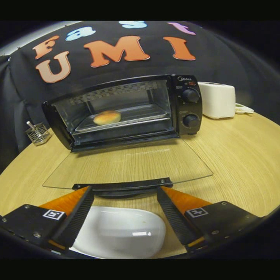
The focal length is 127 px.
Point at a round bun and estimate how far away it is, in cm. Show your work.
Pixel: (107, 117)
Opposite edges: (93, 120), (121, 115)
Apparent size = sqrt((121 - 93)^2 + (120 - 115)^2) = 28 px
Physical size ≈ 7.9 cm
Distance from the camera = focal length * physical size / apparent size = 127 * 7.9 / 28 = 35.8 cm
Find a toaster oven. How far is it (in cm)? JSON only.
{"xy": [124, 111], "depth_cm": 39.8}
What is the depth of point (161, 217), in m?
0.153
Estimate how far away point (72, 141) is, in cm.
33.8
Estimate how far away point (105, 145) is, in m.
0.325
